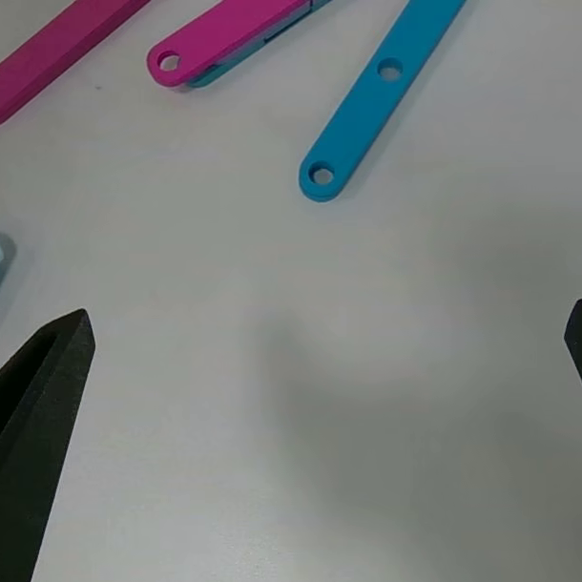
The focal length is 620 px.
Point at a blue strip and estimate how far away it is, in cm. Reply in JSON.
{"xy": [373, 98], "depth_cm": 23.9}
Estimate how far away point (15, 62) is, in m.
0.26
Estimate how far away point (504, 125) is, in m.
0.24
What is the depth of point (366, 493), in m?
0.22
